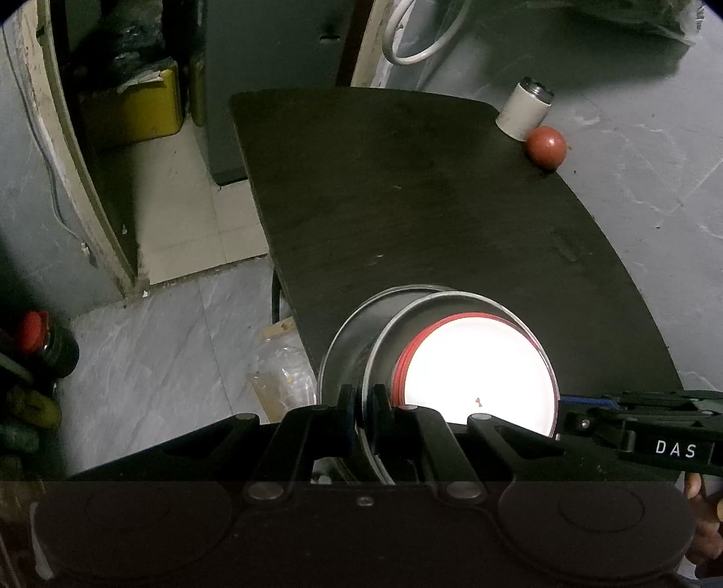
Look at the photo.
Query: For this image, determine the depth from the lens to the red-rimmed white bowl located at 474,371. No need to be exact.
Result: 16 cm
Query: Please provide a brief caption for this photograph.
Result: Gripper above metal dishes on a dark table
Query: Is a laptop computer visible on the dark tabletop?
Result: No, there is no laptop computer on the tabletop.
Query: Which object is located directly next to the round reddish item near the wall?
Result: A white container with a dark lid
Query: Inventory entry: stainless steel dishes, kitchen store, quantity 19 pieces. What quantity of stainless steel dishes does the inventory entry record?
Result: The inventory entry records 19 pieces.
